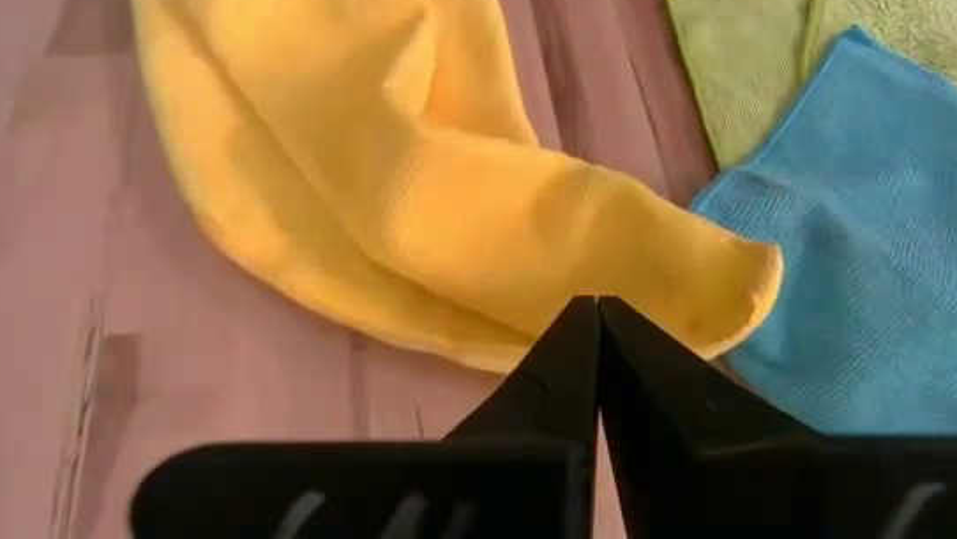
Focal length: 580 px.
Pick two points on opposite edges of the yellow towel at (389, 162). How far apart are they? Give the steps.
Physical size ~ 13.4 cm
Edge pixels: (262, 277), (510, 55)
Apparent size = sqrt((510 - 262)**2 + (277 - 55)**2) = 333 px
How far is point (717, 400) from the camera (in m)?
0.066
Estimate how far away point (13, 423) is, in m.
0.186
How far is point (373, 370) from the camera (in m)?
0.212
